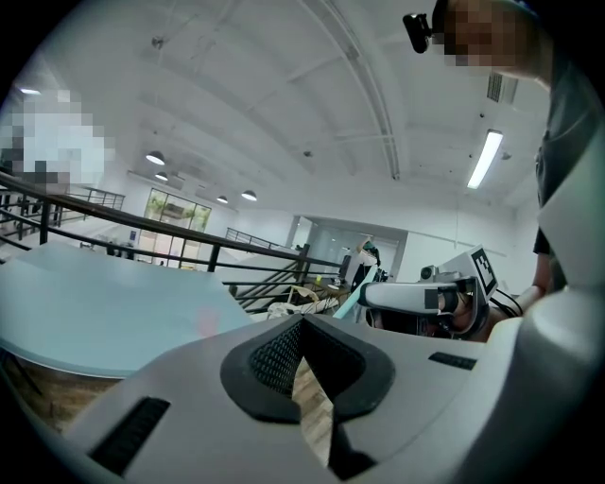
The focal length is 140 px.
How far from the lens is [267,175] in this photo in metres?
5.260

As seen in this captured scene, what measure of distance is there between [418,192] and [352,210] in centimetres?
169.5

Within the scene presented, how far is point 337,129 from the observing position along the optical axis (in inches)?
99.53

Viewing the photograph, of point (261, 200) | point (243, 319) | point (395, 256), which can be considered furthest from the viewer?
point (261, 200)

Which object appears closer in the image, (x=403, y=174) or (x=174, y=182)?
(x=403, y=174)

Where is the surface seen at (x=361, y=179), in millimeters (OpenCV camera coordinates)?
(1658, -1787, 3598)

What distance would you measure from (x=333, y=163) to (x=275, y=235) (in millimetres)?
3228

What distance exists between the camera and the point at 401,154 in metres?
2.214

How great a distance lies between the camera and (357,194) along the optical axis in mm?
3614

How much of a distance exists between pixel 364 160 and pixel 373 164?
28.5 centimetres

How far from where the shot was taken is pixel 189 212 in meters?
5.679

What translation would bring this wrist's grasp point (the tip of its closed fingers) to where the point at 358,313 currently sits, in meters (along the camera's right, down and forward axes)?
(0.847, 0.991, 1.829)

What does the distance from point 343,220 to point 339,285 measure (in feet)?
7.144

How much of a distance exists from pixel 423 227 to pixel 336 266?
212.4 cm

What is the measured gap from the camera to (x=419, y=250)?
256.8 centimetres

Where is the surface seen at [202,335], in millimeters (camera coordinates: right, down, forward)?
(-362, 337, 412)

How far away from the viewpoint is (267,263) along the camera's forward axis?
354.4 cm

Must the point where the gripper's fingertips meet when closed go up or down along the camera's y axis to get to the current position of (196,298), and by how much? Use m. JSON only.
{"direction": "down", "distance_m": 0.231}

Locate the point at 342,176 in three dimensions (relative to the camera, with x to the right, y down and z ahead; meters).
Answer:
(1.231, -2.020, 3.973)

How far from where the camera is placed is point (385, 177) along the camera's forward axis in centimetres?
320.4

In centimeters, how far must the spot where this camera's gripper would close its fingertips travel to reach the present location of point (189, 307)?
70.6

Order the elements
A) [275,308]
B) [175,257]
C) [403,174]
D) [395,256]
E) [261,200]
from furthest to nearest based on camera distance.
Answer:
[261,200]
[395,256]
[403,174]
[275,308]
[175,257]

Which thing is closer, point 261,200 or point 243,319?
point 243,319

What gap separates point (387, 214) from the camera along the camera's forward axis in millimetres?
3086

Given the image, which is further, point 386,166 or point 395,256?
point 395,256

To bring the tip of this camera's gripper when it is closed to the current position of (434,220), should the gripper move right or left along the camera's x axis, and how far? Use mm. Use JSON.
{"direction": "right", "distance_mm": 2848}

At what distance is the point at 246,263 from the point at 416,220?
3.860 m
